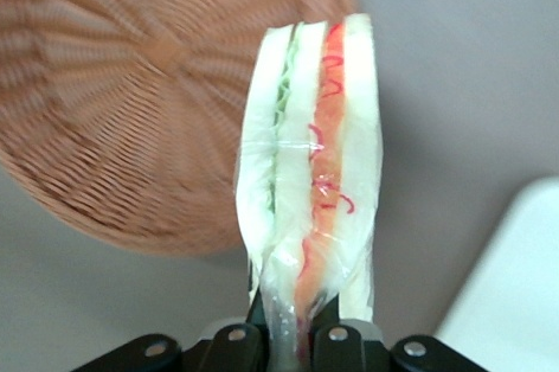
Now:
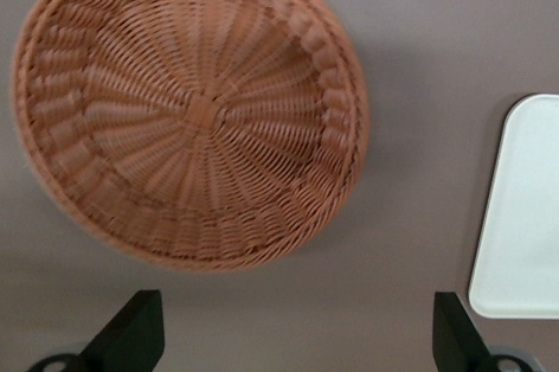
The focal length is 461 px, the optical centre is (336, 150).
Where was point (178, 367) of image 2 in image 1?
[36, 345]
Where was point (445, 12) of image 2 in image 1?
[489, 43]
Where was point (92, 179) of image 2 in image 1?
[17, 81]
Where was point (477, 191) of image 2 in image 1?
[455, 275]
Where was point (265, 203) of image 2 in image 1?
[201, 188]
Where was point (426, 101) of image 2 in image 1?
[431, 141]
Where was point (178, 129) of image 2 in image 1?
[135, 63]
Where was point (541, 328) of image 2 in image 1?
out of view
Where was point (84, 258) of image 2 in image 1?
out of view
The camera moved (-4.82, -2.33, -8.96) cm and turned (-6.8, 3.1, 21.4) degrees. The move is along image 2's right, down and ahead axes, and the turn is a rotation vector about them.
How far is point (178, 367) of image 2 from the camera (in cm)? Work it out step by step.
Match in image 1: (36, 345)
Lens distortion: small
Corrected for the turn = (36, 345) rotated by (6.8, -3.1, -21.4) degrees = (99, 386)
Shift in x = 99 - 178 = -79 px
Pixels from centre = 99 - 336 = -237 px
Depth = (focal length * move right - pixels from centre * move ahead) / shift = (461 * (-4.82) - (-237) * (-8.96)) / (-79) = (-2222.02 - 2123.52) / (-79) = -4345.54 / (-79) = 55.0 cm
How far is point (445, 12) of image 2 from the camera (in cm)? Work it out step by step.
Match in image 1: (489, 43)
Lens distortion: small
Corrected for the turn = (489, 43) rotated by (6.8, -3.1, -21.4) degrees = (407, -59)
Shift in y = -59 - 12 = -71 px
Pixels from centre = -59 - 150 = -209 px
Depth = (focal length * move down - pixels from centre * move ahead) / shift = (461 * (-2.33) - (-209) * (-8.96)) / (-71) = (-1074.13 - 1872.64) / (-71) = -2946.77 / (-71) = 41.5 cm
